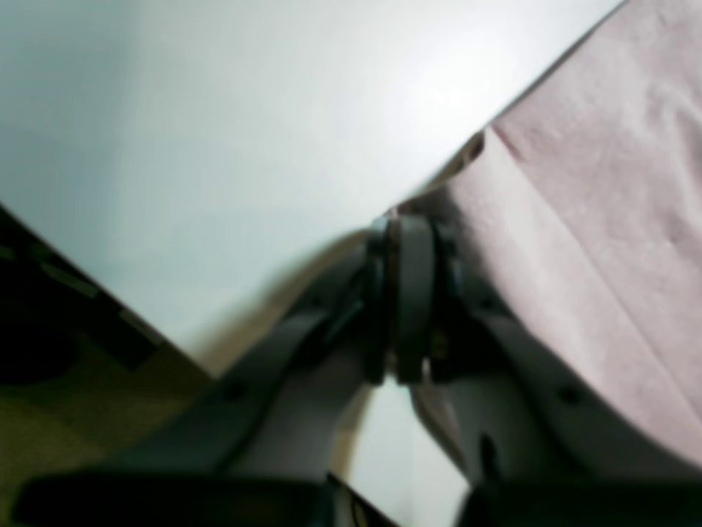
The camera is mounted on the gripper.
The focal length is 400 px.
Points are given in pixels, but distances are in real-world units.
Between the point at 432,417 and the point at 472,176, how far is it?
3.2 in
In three-dimensional space, how far apart are the point at 321,178 and the point at 482,228?
2.2 in
Tell me how far into the scene the point at 286,267 sits, measured from the camera.
5.0 in
Give the depth of the point at 507,69 relative to the camera.
5.0 in
Checking: how far is the point at 321,178 from my camera right now?
4.9 in
What's the camera's distance to the point at 472,176?
5.0 in
the depth at the point at 432,417?
5.2 in
What's the distance from my viewpoint to the point at 440,157?
5.0 in
